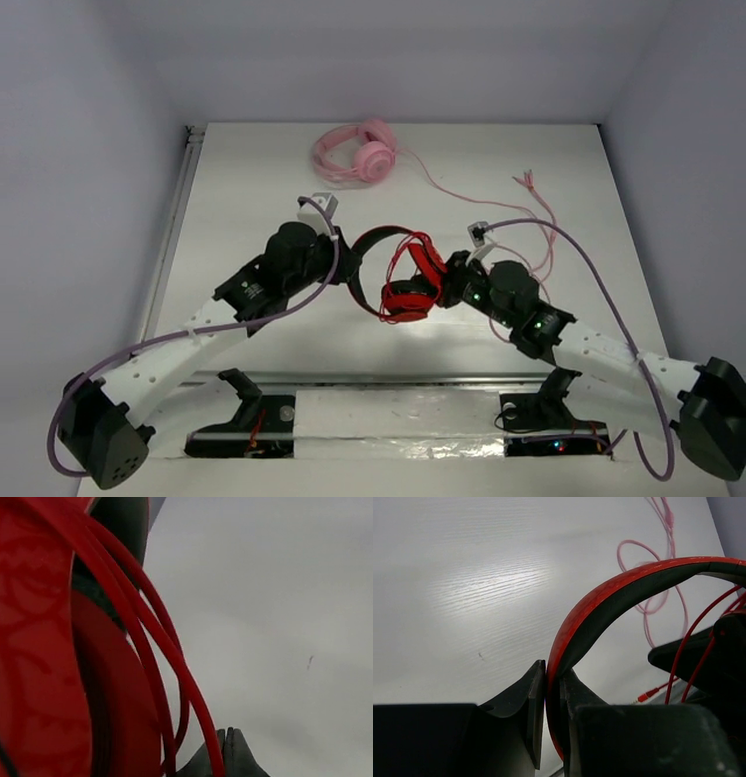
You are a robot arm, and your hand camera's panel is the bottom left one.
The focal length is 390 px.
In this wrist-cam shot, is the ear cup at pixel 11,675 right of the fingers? No.
